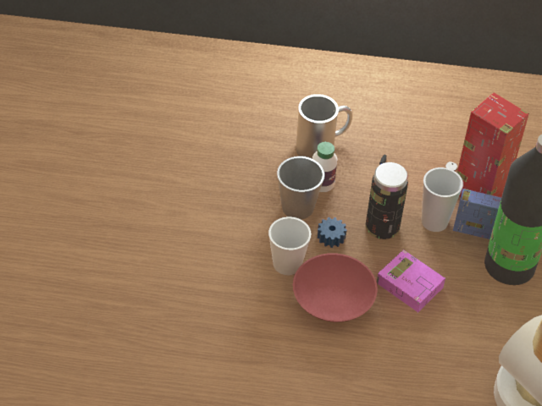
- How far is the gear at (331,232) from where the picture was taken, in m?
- 2.12 meters
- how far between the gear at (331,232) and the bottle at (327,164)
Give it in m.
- 0.12 meters
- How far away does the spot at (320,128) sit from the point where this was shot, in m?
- 2.19 meters
